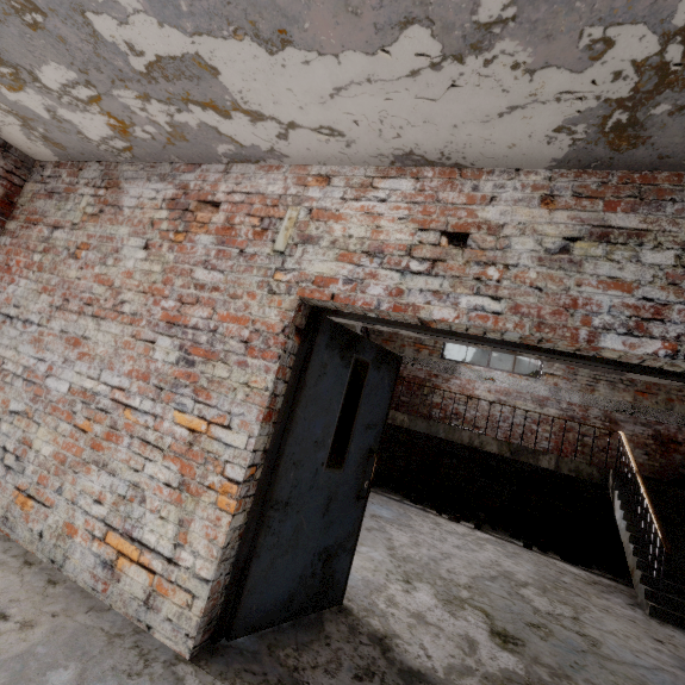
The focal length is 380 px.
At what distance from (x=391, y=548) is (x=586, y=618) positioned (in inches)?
90.9

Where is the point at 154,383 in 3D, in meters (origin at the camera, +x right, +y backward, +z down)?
(-1.36, -2.73, 0.29)

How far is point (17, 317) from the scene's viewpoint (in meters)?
3.41

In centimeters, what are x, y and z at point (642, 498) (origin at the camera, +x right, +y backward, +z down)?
(548, -725, 284)

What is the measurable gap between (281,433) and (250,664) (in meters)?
1.32

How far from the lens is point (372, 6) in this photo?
1.55m

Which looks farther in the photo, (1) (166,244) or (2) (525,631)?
(2) (525,631)

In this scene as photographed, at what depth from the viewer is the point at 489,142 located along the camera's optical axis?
6.95 ft

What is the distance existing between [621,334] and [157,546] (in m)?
2.90

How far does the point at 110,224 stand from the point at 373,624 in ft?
13.2

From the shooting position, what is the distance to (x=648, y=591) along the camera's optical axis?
18.6 ft

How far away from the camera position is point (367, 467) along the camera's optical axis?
3.38 meters

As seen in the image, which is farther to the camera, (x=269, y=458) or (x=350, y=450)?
(x=350, y=450)

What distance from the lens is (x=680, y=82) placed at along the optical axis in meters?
1.55

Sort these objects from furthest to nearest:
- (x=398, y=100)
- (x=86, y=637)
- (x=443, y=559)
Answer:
(x=443, y=559), (x=86, y=637), (x=398, y=100)

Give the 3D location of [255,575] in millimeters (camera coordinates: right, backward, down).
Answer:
(-575, -2542, 1524)

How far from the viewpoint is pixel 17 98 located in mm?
2888

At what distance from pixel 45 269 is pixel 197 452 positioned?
2474 mm

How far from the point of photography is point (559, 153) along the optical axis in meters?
2.07

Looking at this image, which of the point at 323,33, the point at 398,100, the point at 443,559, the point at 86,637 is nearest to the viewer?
the point at 323,33

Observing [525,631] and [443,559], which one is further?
[443,559]

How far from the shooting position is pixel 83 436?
2819mm

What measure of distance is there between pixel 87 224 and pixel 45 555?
2699mm
